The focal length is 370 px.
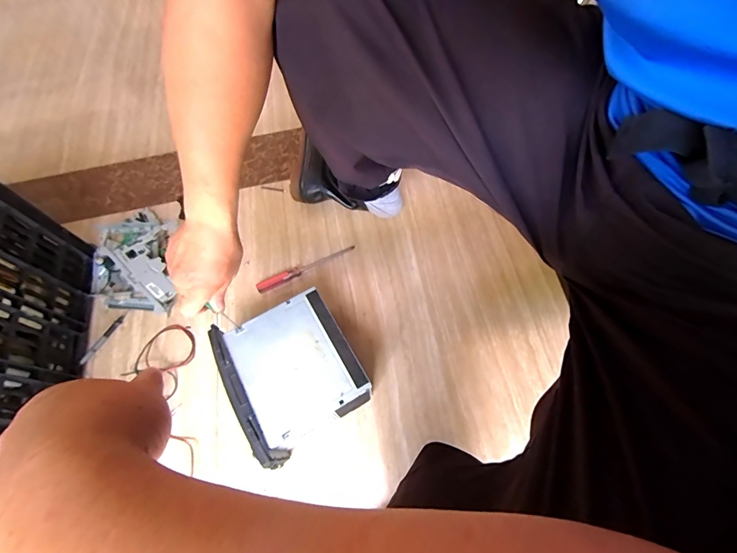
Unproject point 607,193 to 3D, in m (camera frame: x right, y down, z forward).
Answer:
(0.191, -0.066, 0.294)

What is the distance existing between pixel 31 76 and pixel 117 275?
80.8cm

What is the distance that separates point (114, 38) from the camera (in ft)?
3.845

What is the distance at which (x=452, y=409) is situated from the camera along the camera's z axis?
1.952 ft

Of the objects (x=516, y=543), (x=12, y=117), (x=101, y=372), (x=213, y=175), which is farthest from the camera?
(x=12, y=117)

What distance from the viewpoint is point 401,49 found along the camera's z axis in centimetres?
32.3

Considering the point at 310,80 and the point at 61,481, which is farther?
the point at 310,80

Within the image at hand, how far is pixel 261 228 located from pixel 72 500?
0.701 meters

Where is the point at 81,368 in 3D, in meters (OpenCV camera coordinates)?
(-0.517, 0.166, 0.660)

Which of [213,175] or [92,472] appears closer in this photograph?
[92,472]

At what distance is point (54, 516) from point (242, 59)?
34.1cm

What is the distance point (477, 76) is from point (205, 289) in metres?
0.362

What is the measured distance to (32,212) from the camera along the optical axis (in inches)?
25.40

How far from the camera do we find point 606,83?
1.076 ft

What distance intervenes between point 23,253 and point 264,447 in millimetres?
524

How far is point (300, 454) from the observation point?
1.919 ft

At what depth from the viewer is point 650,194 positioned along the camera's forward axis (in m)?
0.258

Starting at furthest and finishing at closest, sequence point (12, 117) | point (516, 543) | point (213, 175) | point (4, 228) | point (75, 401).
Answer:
point (12, 117) → point (4, 228) → point (213, 175) → point (75, 401) → point (516, 543)

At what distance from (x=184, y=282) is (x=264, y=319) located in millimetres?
163

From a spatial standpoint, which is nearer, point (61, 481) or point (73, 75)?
point (61, 481)

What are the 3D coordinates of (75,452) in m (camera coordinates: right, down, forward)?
(-0.098, 0.059, 0.123)

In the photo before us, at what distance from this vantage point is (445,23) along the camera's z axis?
1.048 feet

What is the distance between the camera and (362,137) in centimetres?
41.1
